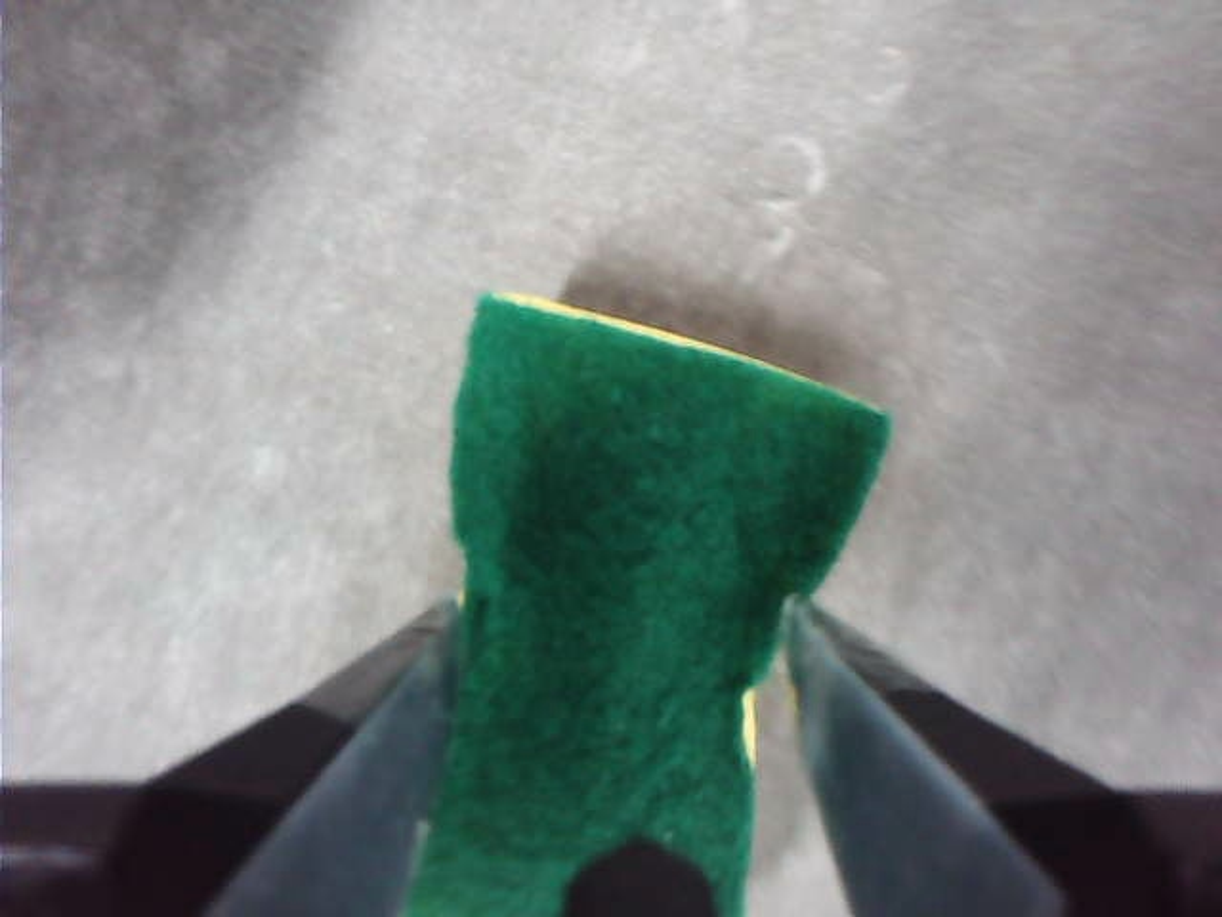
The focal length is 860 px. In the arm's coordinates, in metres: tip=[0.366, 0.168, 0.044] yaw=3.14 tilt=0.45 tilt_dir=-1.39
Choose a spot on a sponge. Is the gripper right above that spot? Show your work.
Sponge: pixel (655, 482)
Spot straight below the gripper: (625, 622)
Gap right in the picture ≈ 0.005 m
Gap up in the picture ≈ 0.022 m
Picture right, in the arm's axes = (cos(yaw), sin(yaw)) = (cos(3.14), sin(3.14)) = (-1.000, 0.002)
Picture up, in the arm's axes = (-sin(yaw), cos(yaw)) = (-0.002, -1.000)
Move = gap right * picture right + gap up * picture up = 0.005 * (-1.000, 0.002) + 0.022 * (-0.002, -1.000) = (-0.005, -0.022) m
New position = tip + move = (0.366, 0.168) + (-0.005, -0.022) = (0.361, 0.146) m
Distance to move = sqrt((-0.005)^2 + (-0.022)^2) = 0.023 m
Lined up (within 0.02 m)? 0.023 >= 0.02, so no
